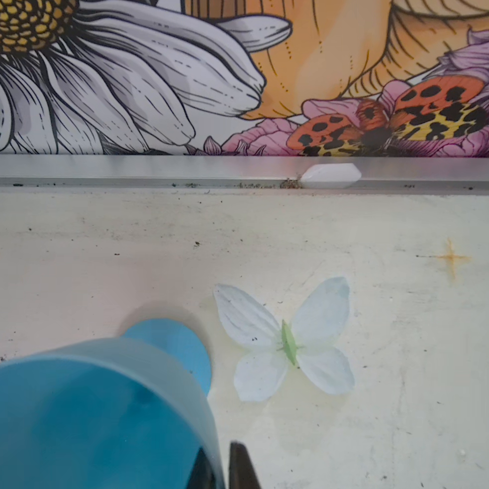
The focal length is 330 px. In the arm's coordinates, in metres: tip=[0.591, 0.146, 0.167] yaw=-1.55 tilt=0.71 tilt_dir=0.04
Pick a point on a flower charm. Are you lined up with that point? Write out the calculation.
Flower charm: at (298, 344)
Spot straight below the gripper: (220, 400)
Error right in the picture ≈ 0.060 m
Error up in the picture ≈ 0.037 m
Picture right, in the arm's axes = (cos(yaw), sin(yaw)) = (cos(-1.55), sin(-1.55)) = (0.021, -1.000)
Picture up, in the arm's axes = (-sin(yaw), cos(yaw)) = (1.000, 0.021)
Move = error right × picture right + error up × picture up = 0.060 × (0.021, -1.000) + 0.037 × (1.000, 0.021) = (0.038, -0.059) m
Goal = tip + move = (0.591, 0.146) + (0.038, -0.059) = (0.629, 0.087) m
Length of the move = √(0.038² + (-0.059)²) = 0.070 m
Lined up (within 0.02 m)? 0.070 ≥ 0.02, so no
